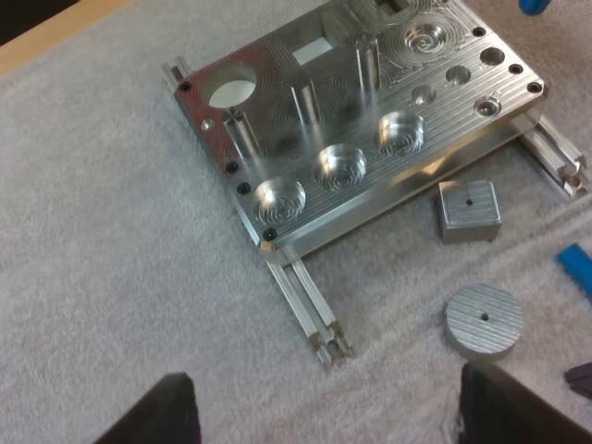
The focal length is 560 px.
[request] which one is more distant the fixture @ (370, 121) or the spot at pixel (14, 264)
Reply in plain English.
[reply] My answer is the spot at pixel (14, 264).
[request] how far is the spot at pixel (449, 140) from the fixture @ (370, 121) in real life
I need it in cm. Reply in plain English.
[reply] Best guess: 6.1 centimetres.
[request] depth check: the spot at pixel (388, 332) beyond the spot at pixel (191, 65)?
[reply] No
